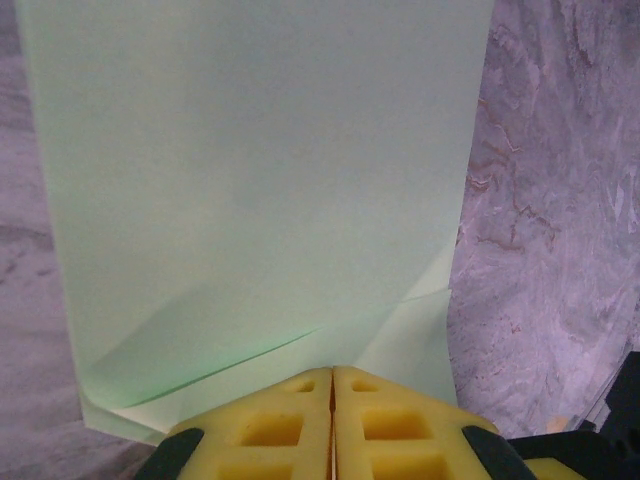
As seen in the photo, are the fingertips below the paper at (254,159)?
Yes.

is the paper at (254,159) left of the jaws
yes

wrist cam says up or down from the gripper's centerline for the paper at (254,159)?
I'd say up.

